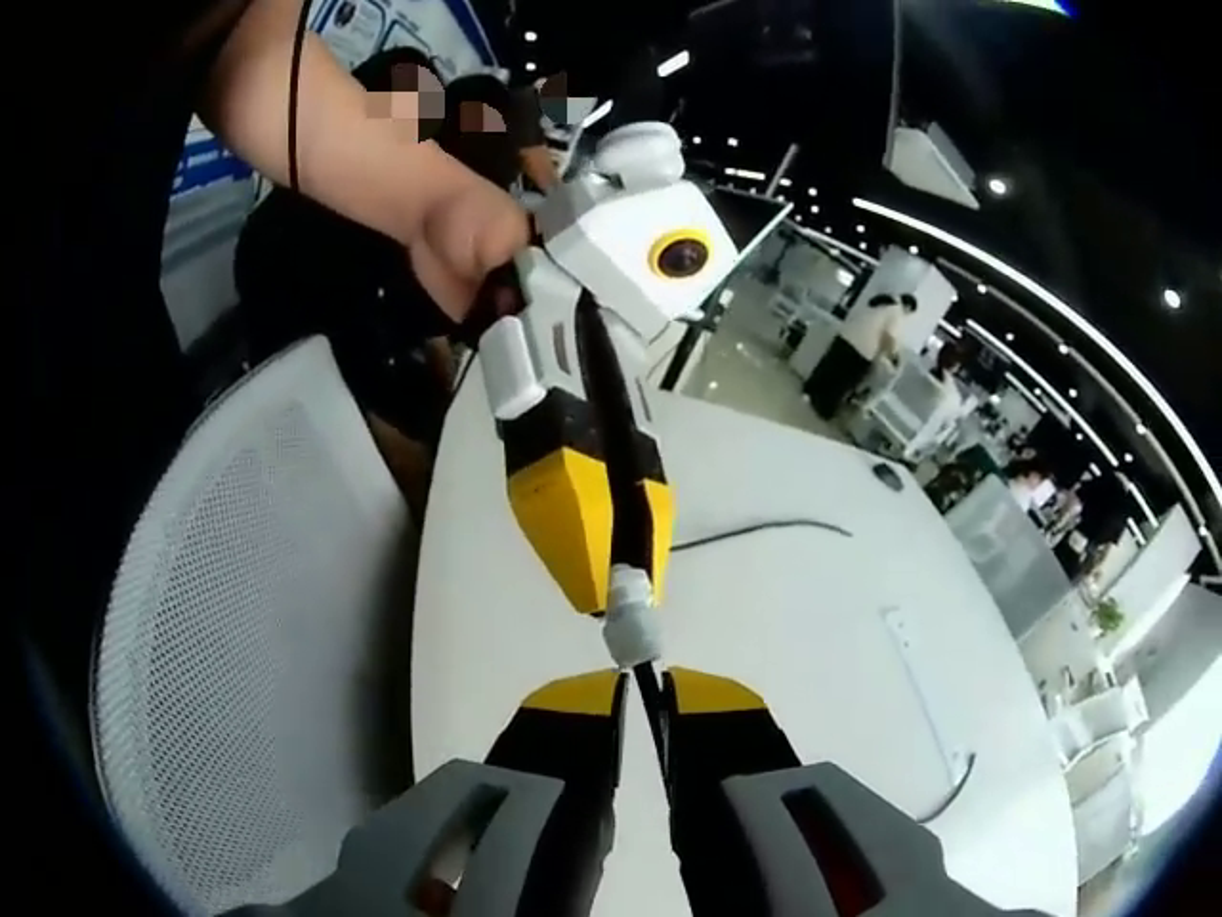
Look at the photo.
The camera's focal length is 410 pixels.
Input: What's the grasp width for the gland? Tell me briefly.
Output: A gripper closing on the gland needs an opening of about 0.6 inches.
Input: So how far away from us is the gland in this picture? Tell me briefly.
Output: The distance from the camera to the gland is 4.4 inches.
